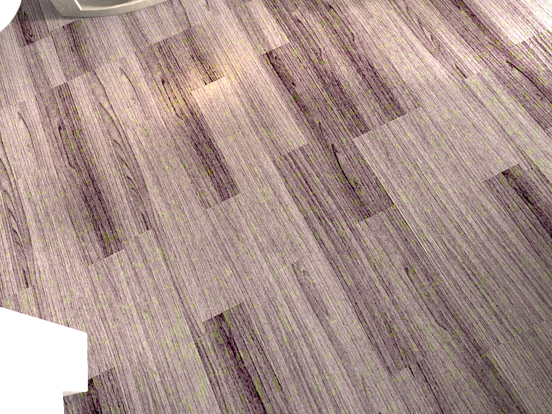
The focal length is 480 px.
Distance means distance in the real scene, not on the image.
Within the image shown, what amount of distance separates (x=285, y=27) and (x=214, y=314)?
0.97 meters

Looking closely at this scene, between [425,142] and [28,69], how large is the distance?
1.35m

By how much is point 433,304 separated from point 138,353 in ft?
2.49

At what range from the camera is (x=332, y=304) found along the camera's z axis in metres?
1.22

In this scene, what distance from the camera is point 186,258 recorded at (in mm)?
1315

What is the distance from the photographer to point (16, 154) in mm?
1519

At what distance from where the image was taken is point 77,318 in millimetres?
1278

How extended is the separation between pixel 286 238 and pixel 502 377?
2.02 ft

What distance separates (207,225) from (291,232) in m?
0.24

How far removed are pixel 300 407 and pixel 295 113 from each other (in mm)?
824

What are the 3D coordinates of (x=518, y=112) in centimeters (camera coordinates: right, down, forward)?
(71, -22, 139)

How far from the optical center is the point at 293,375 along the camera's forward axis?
3.81ft

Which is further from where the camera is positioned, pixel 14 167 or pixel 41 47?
pixel 41 47

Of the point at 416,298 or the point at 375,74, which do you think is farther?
the point at 375,74

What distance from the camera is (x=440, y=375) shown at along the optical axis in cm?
113

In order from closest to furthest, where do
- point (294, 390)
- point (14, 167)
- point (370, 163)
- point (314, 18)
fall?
point (294, 390)
point (370, 163)
point (14, 167)
point (314, 18)

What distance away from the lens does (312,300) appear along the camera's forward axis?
123cm

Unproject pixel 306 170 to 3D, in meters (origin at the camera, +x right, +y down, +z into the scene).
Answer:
(0.09, -0.05, 1.39)

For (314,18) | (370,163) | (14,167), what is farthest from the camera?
(314,18)

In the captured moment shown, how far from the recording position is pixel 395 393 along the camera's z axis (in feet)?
3.68

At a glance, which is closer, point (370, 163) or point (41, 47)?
point (370, 163)

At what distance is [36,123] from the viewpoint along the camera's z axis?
1.56 meters

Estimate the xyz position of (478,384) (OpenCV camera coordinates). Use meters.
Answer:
(0.47, 0.46, 1.11)
